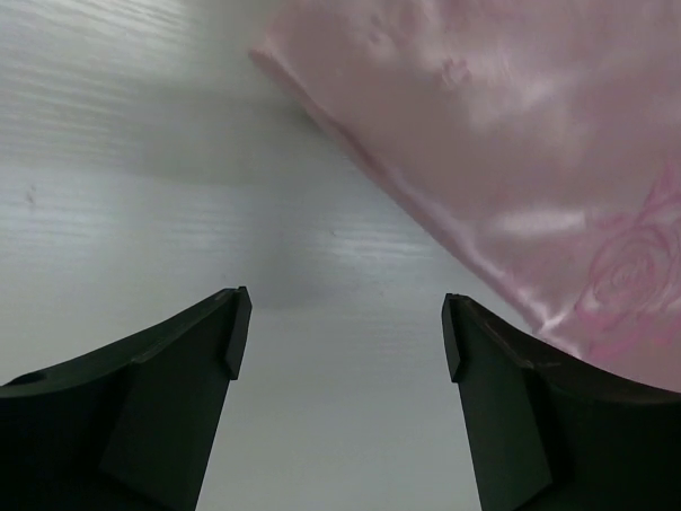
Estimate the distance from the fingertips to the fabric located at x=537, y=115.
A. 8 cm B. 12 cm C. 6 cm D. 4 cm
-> B
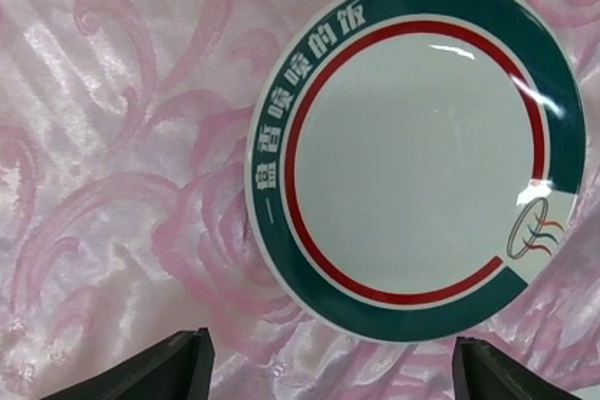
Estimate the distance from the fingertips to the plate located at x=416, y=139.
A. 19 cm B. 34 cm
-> A
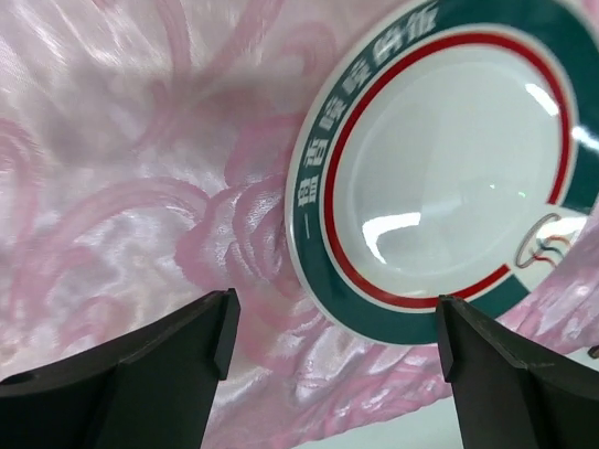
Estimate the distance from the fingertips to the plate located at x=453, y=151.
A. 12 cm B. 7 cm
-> A
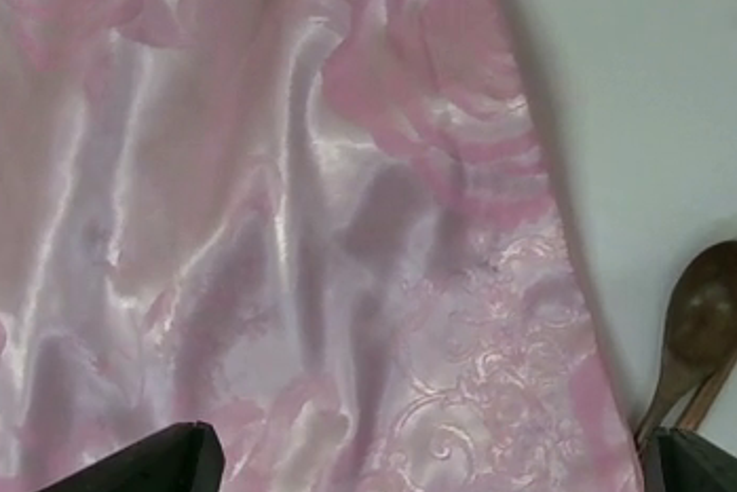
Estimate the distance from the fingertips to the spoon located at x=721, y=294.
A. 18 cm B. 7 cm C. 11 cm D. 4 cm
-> A
